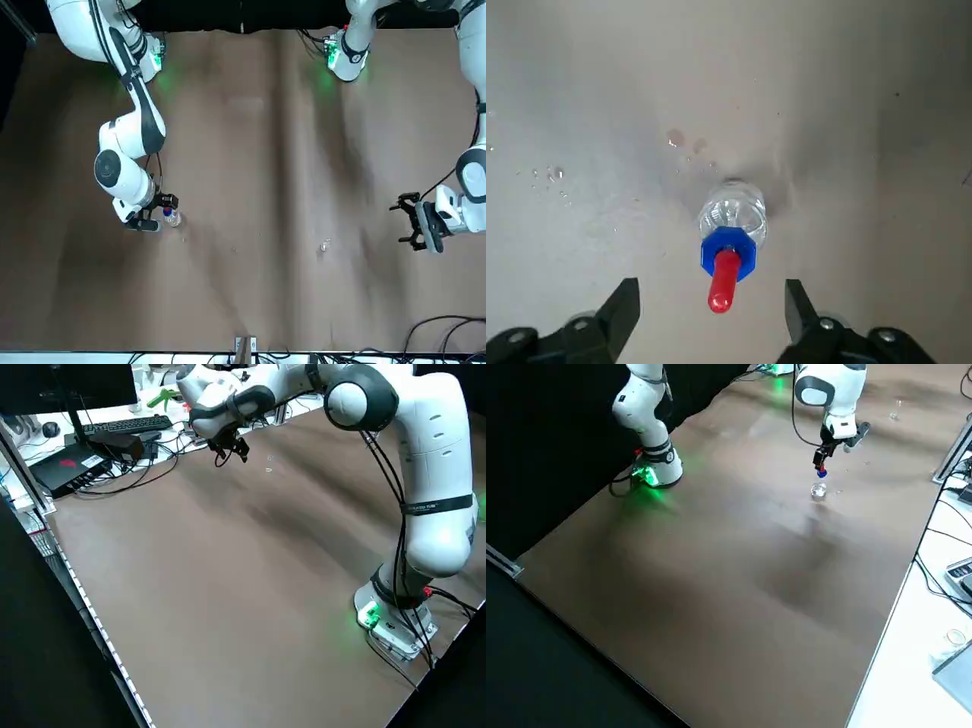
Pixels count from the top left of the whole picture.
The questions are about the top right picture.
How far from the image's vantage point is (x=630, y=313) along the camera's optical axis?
133 mm

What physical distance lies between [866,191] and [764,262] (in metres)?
0.120

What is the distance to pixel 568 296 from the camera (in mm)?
324

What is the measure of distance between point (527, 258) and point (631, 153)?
17.1 centimetres

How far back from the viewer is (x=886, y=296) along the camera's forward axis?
0.294m

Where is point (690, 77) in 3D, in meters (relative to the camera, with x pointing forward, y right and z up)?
(0.263, -0.035, 0.095)

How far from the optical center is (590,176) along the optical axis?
0.955 ft

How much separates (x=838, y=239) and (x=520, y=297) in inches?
13.89

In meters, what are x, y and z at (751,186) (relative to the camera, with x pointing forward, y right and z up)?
(0.273, 0.020, -0.003)

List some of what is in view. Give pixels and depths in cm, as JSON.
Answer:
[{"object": "dropper bottle", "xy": [731, 235], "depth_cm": 18.2}]

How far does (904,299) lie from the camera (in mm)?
293

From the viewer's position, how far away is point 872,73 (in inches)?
9.84

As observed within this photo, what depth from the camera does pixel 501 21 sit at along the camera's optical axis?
265mm

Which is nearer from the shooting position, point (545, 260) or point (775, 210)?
point (775, 210)

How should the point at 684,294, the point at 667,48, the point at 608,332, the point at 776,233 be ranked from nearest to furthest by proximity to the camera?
the point at 608,332 → the point at 667,48 → the point at 776,233 → the point at 684,294

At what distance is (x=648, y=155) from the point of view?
0.281 meters

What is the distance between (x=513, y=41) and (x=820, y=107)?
0.287 m

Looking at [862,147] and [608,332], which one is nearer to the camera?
[608,332]
